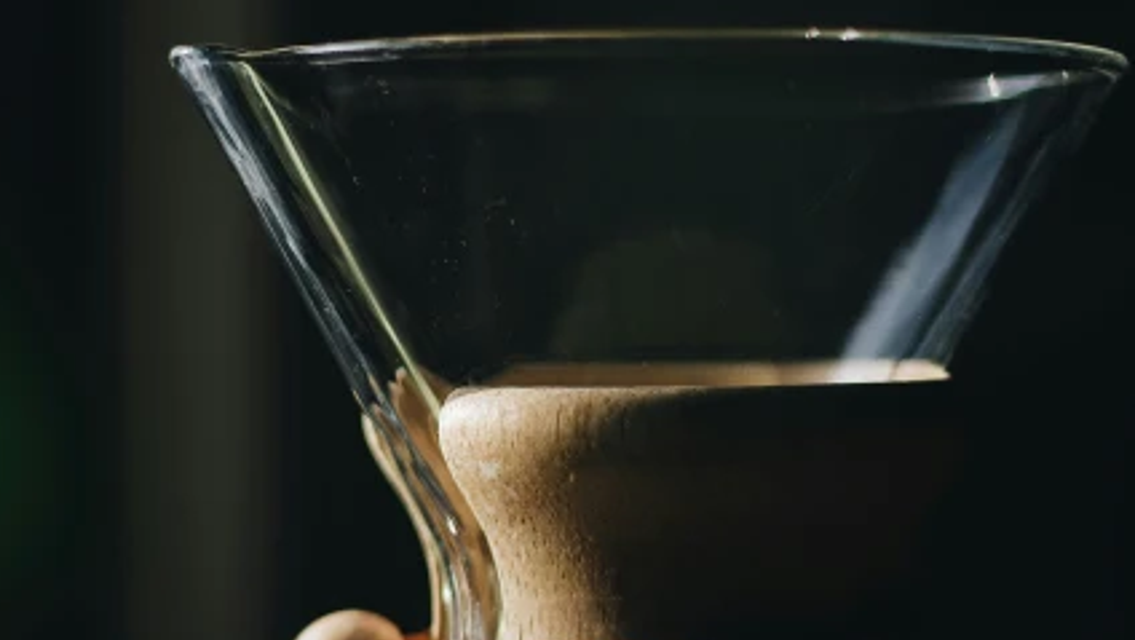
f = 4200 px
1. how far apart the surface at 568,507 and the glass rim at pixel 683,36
6.5 cm
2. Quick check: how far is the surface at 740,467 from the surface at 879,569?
3.0 cm
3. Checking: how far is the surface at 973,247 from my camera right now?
59.2 cm
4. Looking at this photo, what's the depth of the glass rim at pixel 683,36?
56.2 cm
